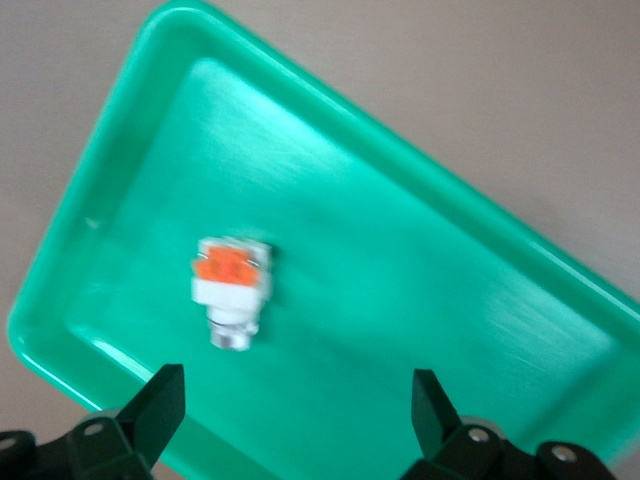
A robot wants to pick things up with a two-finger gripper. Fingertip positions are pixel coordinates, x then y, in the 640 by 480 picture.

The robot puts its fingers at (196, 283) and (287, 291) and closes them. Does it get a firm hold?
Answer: Yes

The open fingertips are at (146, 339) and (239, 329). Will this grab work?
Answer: No

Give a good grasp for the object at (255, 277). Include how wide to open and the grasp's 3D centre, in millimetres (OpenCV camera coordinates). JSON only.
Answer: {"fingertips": [[201, 223], [272, 345]], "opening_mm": 87, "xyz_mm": [-52, 25, 237]}

